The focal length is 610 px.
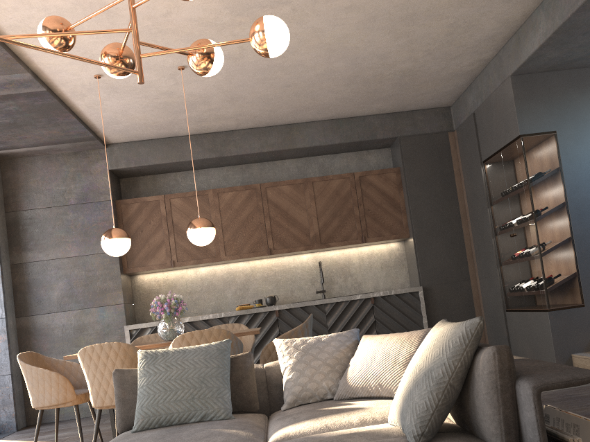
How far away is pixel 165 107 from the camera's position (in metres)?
6.27

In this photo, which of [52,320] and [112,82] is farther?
[52,320]

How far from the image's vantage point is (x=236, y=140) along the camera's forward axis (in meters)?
7.27

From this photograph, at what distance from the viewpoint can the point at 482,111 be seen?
6.44 metres

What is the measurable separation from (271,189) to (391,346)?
4.37 metres

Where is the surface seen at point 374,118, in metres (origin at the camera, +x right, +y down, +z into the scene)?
(0.95, -1.21, 7.36)

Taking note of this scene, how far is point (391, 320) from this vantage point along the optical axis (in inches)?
273

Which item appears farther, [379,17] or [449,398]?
[379,17]

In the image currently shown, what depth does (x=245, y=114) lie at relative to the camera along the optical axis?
6788mm

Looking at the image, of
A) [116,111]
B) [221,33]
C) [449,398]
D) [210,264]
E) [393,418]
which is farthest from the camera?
[210,264]

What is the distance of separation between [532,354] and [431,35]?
3.13 metres

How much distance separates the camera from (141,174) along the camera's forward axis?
7562mm

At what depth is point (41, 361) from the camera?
16.7ft

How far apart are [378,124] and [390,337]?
448cm

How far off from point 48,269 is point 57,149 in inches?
53.3

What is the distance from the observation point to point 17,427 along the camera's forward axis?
6.41m

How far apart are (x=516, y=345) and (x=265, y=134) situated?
3664mm

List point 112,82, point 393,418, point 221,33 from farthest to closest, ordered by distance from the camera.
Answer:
point 112,82 > point 221,33 > point 393,418

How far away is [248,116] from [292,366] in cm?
406

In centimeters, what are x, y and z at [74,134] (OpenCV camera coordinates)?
(-231, -90, 659)

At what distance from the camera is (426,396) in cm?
209

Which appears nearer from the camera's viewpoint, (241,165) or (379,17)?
(379,17)

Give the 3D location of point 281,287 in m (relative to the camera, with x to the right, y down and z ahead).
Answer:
(-0.17, 0.82, 7.52)
